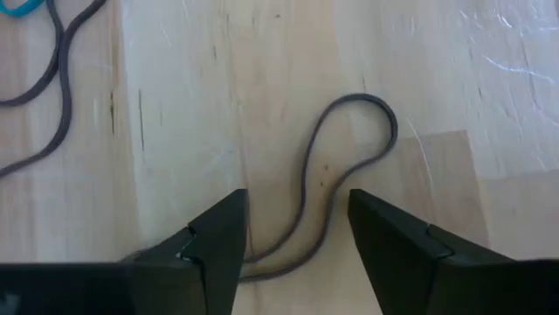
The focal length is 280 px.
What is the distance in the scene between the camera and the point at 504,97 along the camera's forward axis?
0.093 meters

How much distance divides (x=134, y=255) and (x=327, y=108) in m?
0.083

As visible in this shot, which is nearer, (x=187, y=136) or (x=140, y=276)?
(x=140, y=276)

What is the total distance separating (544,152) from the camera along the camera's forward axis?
92mm

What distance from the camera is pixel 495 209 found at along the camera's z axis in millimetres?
91

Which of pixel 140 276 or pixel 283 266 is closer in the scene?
pixel 140 276

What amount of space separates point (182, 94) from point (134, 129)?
21 mm

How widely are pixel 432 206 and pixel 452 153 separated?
0.061ft

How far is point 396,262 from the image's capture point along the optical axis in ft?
0.244

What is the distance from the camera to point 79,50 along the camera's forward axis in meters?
0.103

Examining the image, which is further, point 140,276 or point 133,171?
point 133,171

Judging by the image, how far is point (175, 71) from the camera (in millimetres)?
100

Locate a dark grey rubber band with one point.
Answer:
(368, 162)

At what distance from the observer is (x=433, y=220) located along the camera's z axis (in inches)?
3.64

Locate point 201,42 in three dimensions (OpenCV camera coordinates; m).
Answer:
(-0.027, -0.040, 0.100)

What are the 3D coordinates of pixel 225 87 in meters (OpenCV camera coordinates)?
(-0.018, -0.024, 0.099)

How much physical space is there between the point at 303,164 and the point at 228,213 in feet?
0.100

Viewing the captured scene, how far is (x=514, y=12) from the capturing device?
9.4 cm
